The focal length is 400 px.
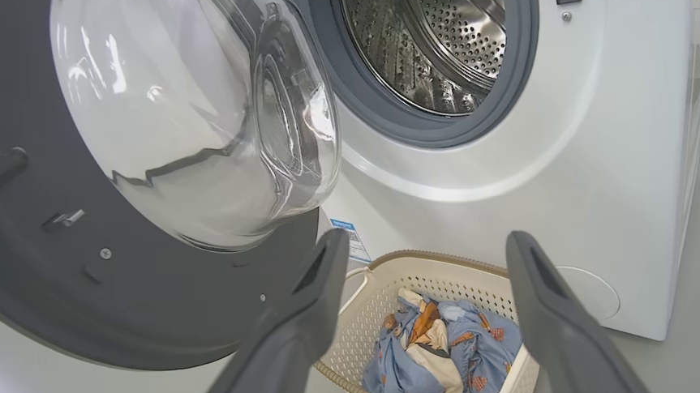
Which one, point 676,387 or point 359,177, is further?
point 359,177

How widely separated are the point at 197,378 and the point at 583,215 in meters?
0.662

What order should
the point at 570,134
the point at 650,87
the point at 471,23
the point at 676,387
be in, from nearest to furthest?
the point at 650,87, the point at 570,134, the point at 676,387, the point at 471,23

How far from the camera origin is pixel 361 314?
590mm

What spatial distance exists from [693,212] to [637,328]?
0.290 meters

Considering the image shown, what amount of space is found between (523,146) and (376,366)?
1.115ft

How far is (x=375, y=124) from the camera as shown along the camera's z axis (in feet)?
1.771

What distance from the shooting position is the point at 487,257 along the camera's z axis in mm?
542

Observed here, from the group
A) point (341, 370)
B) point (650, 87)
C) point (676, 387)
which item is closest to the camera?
point (650, 87)

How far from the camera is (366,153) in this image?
1.958 ft

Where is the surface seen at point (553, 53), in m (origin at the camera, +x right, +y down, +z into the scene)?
(0.182, -0.130, 0.337)

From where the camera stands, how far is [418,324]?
0.545 metres

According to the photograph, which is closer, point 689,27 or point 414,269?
point 689,27

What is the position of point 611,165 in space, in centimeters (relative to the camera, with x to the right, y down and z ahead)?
(24.3, -2.8, 34.6)

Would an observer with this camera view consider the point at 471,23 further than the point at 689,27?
Yes

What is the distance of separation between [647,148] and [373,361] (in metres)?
0.421

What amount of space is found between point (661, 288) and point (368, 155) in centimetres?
40.0

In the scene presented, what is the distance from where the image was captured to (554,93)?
357mm

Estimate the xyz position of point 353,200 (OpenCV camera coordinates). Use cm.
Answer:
(0.5, 0.6, 67.5)

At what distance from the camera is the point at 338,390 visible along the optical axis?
0.599 metres

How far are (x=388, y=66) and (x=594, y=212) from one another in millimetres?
334

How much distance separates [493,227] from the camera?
50.0cm

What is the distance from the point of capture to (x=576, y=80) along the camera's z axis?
0.336 metres
